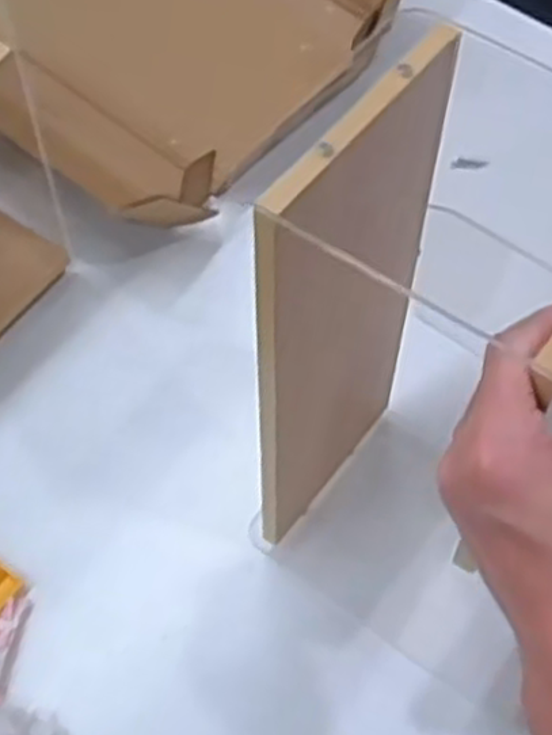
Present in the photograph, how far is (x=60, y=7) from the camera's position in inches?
46.22

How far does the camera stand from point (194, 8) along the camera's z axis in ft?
4.017

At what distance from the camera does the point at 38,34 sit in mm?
1184

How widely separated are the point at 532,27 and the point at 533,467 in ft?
2.530

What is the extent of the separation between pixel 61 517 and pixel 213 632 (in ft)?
0.480

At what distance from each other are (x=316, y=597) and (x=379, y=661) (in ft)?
0.215

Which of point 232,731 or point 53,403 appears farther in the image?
point 53,403

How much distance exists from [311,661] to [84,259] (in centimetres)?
40.2

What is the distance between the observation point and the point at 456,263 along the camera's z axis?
0.819 meters

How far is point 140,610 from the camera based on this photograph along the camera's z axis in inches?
26.87

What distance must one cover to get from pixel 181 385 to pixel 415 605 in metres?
0.259

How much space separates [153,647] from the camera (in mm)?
671

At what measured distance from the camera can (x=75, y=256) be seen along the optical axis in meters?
0.825

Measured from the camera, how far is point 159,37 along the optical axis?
48.53 inches

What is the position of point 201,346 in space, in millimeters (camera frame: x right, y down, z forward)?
(-63, -16, 776)

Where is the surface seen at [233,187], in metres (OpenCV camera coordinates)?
(-0.040, -0.166, 0.875)

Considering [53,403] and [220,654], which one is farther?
[53,403]

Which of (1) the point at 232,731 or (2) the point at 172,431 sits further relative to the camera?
(2) the point at 172,431

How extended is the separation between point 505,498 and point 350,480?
392 millimetres

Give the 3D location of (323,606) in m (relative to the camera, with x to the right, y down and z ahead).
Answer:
(0.036, 0.182, 0.686)

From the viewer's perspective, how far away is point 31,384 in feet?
2.469
